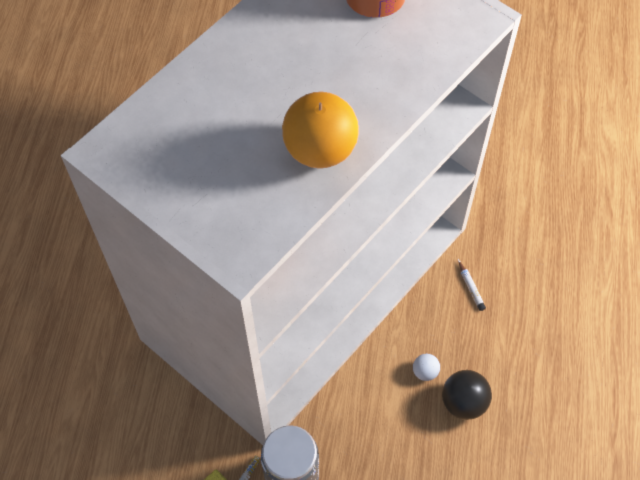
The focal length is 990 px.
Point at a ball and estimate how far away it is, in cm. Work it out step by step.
Position in the image: (426, 367)
Edge pixels: (413, 367), (439, 367)
Size in the image = 439 − 413 = 26 px
Actual size ≈ 3.8 cm
Distance = focal length × actual size ÷ size in the image = 990 × 3.8 ÷ 26 = 144.7 cm
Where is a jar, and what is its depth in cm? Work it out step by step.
Position in the image: (290, 455)
Edge pixels: (261, 452), (318, 452)
Size in the image = 318 − 261 = 57 px
Actual size ≈ 7.4 cm
Distance = focal length × actual size ÷ size in the image = 990 × 7.4 ÷ 57 = 128.5 cm
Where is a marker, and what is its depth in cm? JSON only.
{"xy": [472, 287], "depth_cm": 153.2}
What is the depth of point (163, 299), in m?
1.201
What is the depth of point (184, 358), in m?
1.372
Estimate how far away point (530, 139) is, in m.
1.673
